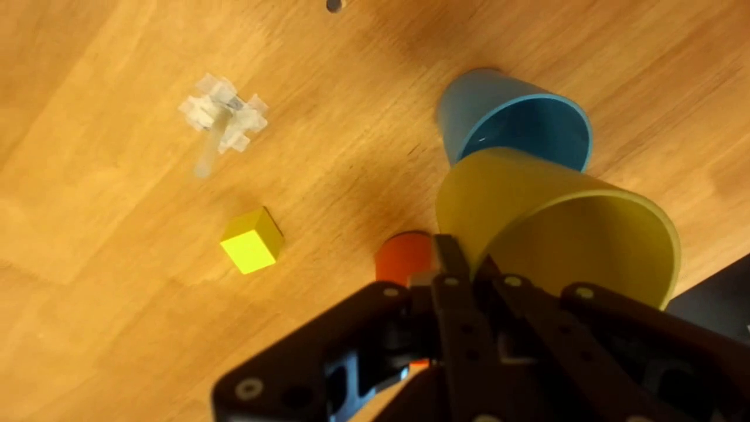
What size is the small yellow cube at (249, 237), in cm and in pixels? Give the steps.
Physical size ≈ 4.3 cm
Endpoints: (237, 217), (267, 265)
Size in pixels = √((267 − 237)² + (265 − 217)²) = 57 px
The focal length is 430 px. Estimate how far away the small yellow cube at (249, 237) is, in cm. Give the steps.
Distance = focal length × physical size / size in pixels = 430 × 4.3 / 57 = 32.4 cm
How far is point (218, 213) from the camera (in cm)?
32.6
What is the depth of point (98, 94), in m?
0.267
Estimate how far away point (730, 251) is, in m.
0.426
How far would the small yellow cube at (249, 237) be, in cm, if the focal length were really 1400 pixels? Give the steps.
Distance = focal length × physical size / size in pixels = 1400 × 4.3 / 57 = 105.6 cm
